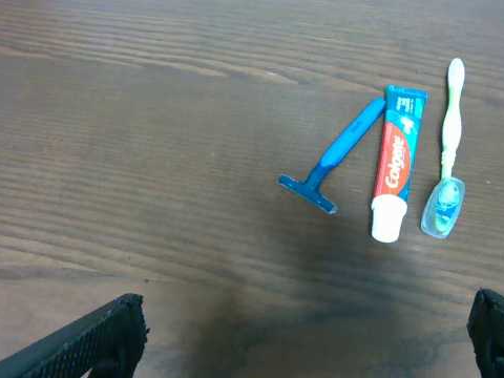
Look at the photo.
Measured against the claw, the blue ridged handle lies right.
Right now, the toothpaste tube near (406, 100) is 22 cm from the gripper tips.
The fingertips would draw level with the blue ridged handle after a forward move of 16 cm.
